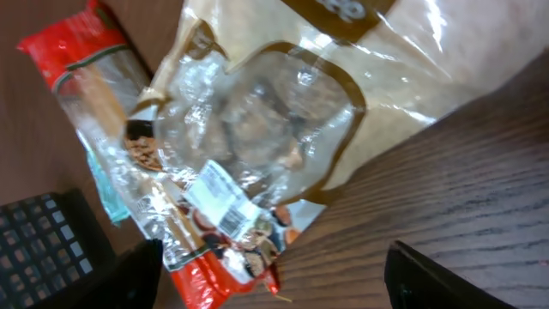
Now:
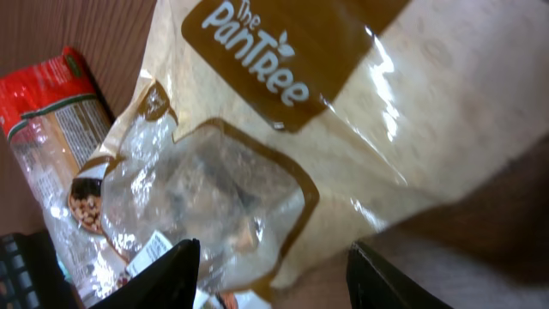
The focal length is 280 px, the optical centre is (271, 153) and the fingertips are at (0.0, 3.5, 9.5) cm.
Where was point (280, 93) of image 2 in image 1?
[338, 11]
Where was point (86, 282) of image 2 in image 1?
[144, 213]
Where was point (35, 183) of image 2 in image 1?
[87, 129]
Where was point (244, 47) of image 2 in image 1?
out of view
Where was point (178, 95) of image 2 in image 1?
[229, 28]
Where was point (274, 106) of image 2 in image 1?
[334, 24]
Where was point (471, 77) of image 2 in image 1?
out of view
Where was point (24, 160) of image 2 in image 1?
[72, 110]
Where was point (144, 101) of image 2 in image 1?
[190, 41]
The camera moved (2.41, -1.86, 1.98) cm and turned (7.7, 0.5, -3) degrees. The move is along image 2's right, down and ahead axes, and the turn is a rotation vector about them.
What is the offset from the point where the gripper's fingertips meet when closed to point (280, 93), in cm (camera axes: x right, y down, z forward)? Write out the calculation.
Match in image 1: (338, 11)
Lens distortion: small
Corrected for the turn = (338, 11) rotated by (-7.7, -0.5, 3) degrees = (338, 59)
Shift in x = 338 - 280 = 58 px
Pixels from centre = 338 - 271 = 67 px
Depth = (focal length * move right - pixels from centre * move ahead) / shift = (280 * 2.41 - 67 * 1.98) / 58 = (674.8 - 132.66) / 58 = 542.14 / 58 = 9.3 cm
Right of the camera = (x - centre x) * depth / focal length = (280 - 271) * 9.3 / 280 = 0.3 cm
Down from the camera = (y - centre y) * depth / focal length = (93 - 153) * 9.3 / 280 = -2.0 cm
From the fingertips = (right, down, depth) - fingertips = (0.3, -2.0, 9.3) - (0.0, 3.5, 9.5) = (0.3, -5.5, -0.2) cm
Between the fingers? no
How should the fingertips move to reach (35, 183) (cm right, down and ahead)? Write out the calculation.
Match in image 1: (87, 129)
Lens distortion: small
Corrected for the turn = (87, 129) rotated by (-7.7, -0.5, 3) degrees = (85, 157)
Shift in x = 85 - 35 = 50 px
Pixels from centre = 85 - 271 = -186 px
Depth = (focal length * move right - pixels from centre * move ahead) / shift = (280 * 2.41 - (-186) * 1.98) / 50 = (674.8 - (-368.28)) / 50 = 1043.08 / 50 = 20.9 cm
Right of the camera ≈ -17.9 cm
Down from the camera ≈ 2.3 cm
From the fingertips = (right, down, depth) - fingertips = (-17.9, 2.3, 20.9) - (0.0, 3.5, 9.5) = (-17.9, -1.2, 11.4) cm
Between the fingers? no
